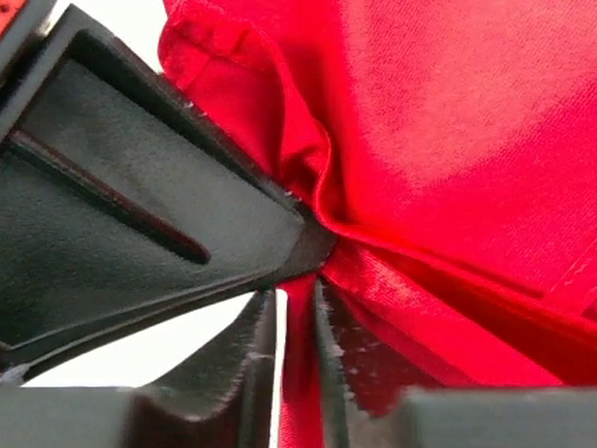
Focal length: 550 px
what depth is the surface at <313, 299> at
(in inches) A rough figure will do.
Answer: 5 in
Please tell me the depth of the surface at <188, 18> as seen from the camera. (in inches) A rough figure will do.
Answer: 5 in
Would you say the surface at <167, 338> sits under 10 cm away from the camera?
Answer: no
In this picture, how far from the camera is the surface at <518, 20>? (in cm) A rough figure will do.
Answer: 12 cm
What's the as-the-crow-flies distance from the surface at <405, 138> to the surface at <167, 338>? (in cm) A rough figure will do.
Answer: 11 cm
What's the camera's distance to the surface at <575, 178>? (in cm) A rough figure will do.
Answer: 12 cm
